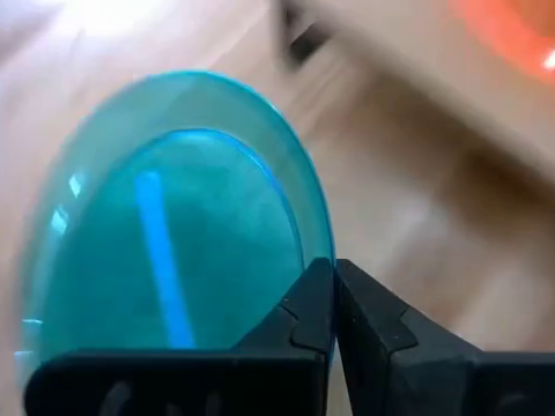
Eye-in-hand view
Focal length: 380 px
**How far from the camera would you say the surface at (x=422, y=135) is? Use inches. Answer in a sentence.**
From the lens, the surface at (x=422, y=135) is about 7.7 inches away.

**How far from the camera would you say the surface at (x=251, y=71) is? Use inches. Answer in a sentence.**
From the lens, the surface at (x=251, y=71) is about 8.3 inches away.

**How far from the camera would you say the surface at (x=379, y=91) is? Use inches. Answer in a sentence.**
From the lens, the surface at (x=379, y=91) is about 8.0 inches away.

